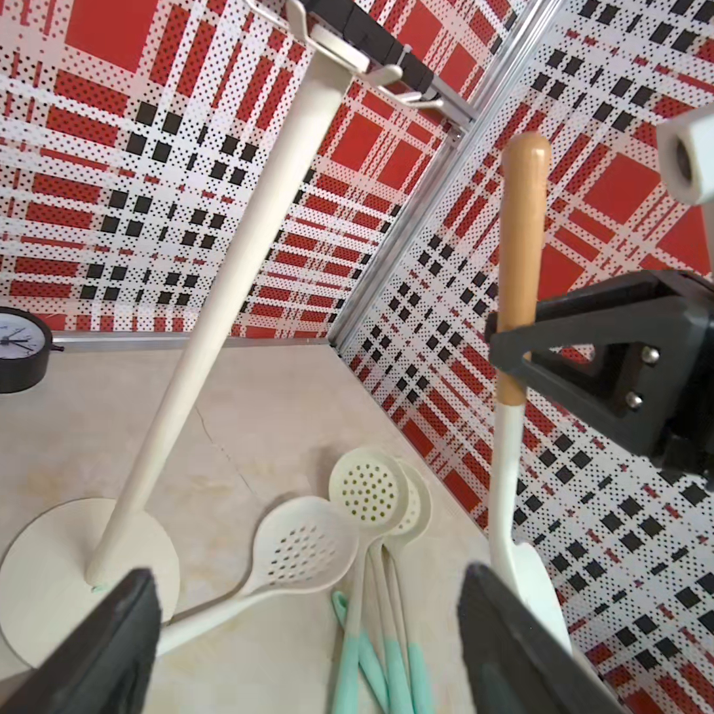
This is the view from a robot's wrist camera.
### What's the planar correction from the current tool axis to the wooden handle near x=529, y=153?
right 9.7 cm; up 6.9 cm

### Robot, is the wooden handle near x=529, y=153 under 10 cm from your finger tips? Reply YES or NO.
NO

